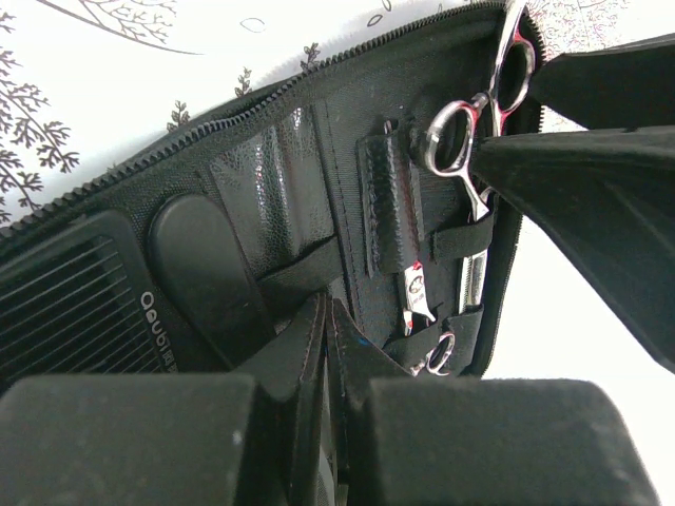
How far into the scene is the point at [113, 76], counting from the camera, in centimetres?
=> 8.3
How far into the scene is the point at [133, 141], counting from the camera, in centimetres?
=> 9.2
How far into the scene is the point at [621, 178], counting from the camera, in centimetres?
=> 9.7
How far into the scene is the point at [297, 104], counting from the camera, in centimetres?
=> 10.2
